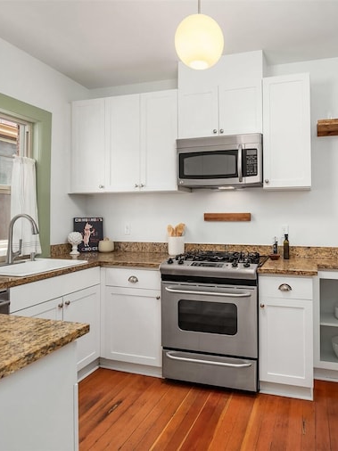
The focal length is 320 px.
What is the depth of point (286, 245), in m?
2.719
